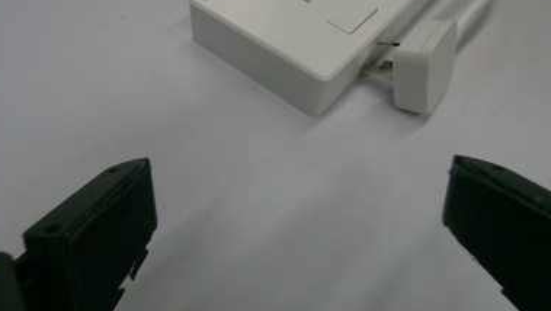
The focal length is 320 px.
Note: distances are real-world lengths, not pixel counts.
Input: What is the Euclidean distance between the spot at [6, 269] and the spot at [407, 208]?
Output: Around 5.1 in, point to point.
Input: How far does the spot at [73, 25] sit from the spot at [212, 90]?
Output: Somewhere around 3.8 in.
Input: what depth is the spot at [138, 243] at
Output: Roughly 3.1 in from the viewpoint.
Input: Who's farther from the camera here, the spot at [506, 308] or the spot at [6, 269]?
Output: That's the spot at [506, 308].
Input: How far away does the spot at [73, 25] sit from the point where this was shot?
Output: Approximately 6.9 in.
